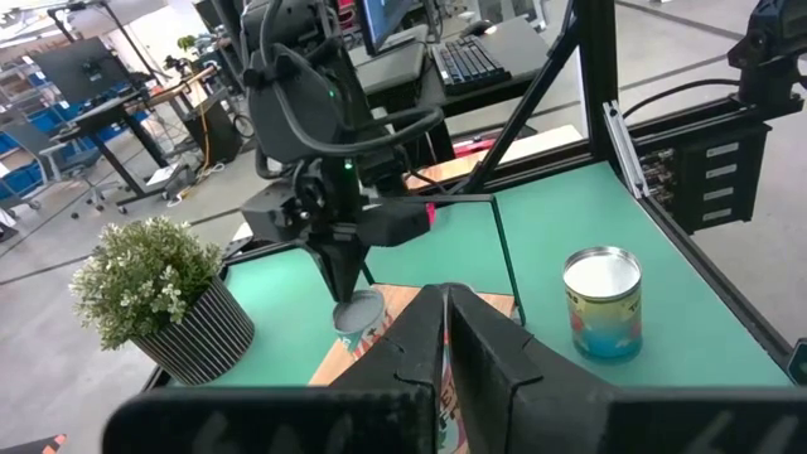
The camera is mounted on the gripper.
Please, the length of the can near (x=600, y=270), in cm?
10.7 centimeters

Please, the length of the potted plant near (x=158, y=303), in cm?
23.2 centimeters

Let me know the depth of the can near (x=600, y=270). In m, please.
0.375 meters

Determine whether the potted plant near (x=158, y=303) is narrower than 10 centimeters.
No

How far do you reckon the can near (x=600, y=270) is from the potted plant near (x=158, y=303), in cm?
48.8 centimeters

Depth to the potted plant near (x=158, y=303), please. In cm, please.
48.1 centimeters

